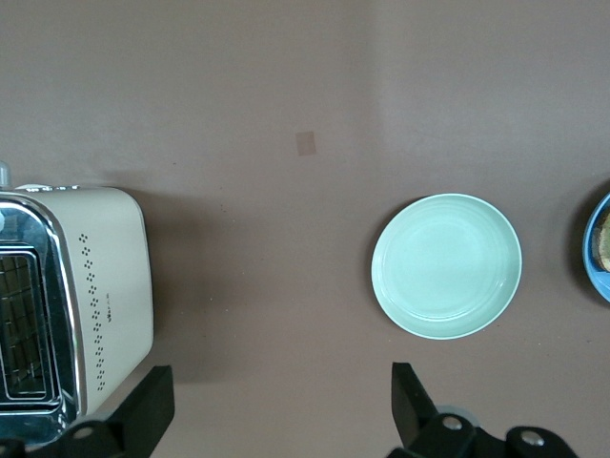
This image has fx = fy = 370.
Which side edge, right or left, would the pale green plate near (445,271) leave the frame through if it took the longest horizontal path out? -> left
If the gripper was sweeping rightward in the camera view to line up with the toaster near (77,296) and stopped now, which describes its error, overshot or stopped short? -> overshot
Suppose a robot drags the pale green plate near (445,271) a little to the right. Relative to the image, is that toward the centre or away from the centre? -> away from the centre
